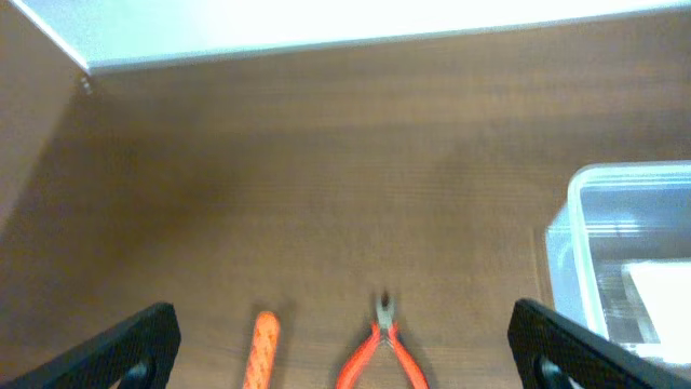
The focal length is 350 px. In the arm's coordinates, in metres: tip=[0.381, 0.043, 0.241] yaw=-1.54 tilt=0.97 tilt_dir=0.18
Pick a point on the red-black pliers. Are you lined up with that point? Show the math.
Red-black pliers: at (384, 325)
Spot straight below the gripper: (402, 364)
Offset right in the image ≈ -0.013 m
Offset up in the image ≈ 0.031 m
Image right, in the arm's axes = (cos(yaw), sin(yaw)) = (cos(-1.54), sin(-1.54)) = (0.031, -1.000)
Image up, in the arm's axes = (-sin(yaw), cos(yaw)) = (1.000, 0.031)
Move = offset right · image right + offset up · image up = -0.013 · (0.031, -1.000) + 0.031 · (1.000, 0.031) = (0.031, 0.014) m
Target = tip + move = (0.381, 0.043) + (0.031, 0.014) = (0.412, 0.057) m
Distance to move = √(0.031² + 0.014²) = 0.034 m
Lined up (within 0.02 m)? 0.034 ≥ 0.02, so no
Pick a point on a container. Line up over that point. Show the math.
Container: at (618, 238)
Spot straight below the gripper: (402, 364)
Offset right in the image ≈ 0.200 m
Offset up in the image ≈ 0.102 m
Image right, in the arm's axes = (cos(yaw), sin(yaw)) = (cos(-1.54), sin(-1.54)) = (0.031, -1.000)
Image up, in the arm's axes = (-sin(yaw), cos(yaw)) = (1.000, 0.031)
Move = offset right · image right + offset up · image up = 0.200 · (0.031, -1.000) + 0.102 · (1.000, 0.031) = (0.108, -0.197) m
Target = tip + move = (0.381, 0.043) + (0.108, -0.197) = (0.489, -0.154) m
Distance to move = √(0.108² + (-0.197)²) = 0.225 m
Lined up before the move (within 0.02 m)? 0.225 ≥ 0.02, so no
